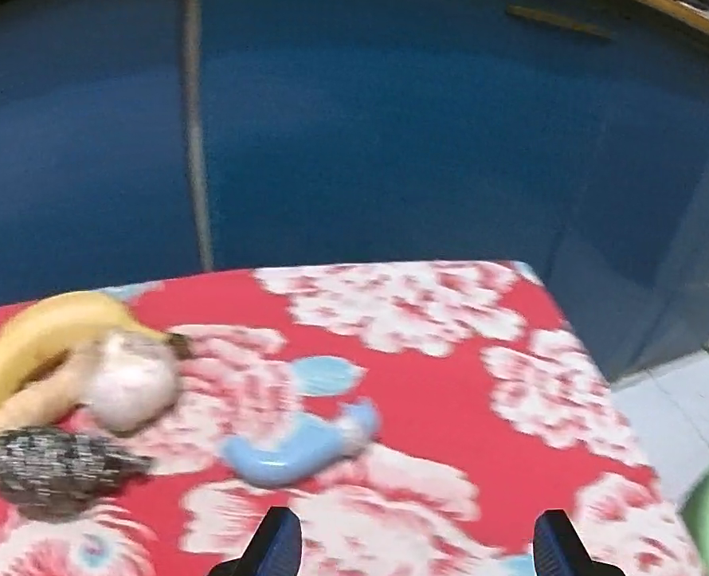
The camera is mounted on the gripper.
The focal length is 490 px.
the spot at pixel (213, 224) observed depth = 475 mm
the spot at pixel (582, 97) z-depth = 518 mm
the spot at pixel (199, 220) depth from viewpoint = 468 mm
